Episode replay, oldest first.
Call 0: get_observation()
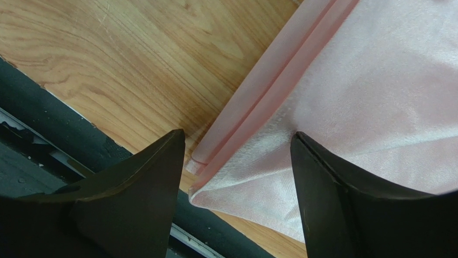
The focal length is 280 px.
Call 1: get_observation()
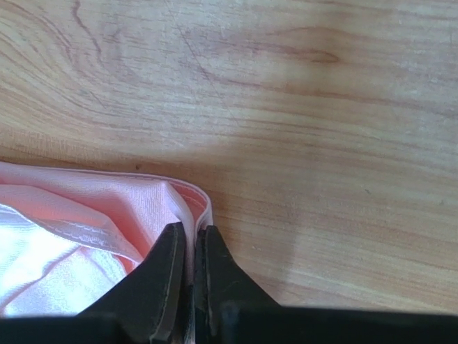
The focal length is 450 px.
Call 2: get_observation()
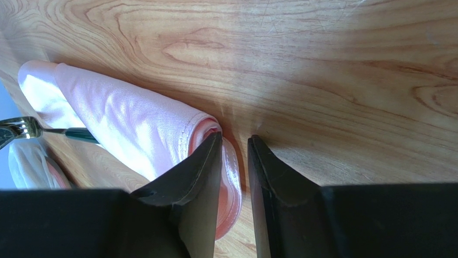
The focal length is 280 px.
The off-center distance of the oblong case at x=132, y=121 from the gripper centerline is 0.07 m to the left.
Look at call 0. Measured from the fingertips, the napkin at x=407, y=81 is 0.10 m away.
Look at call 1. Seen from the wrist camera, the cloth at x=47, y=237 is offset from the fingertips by 0.06 m to the left.
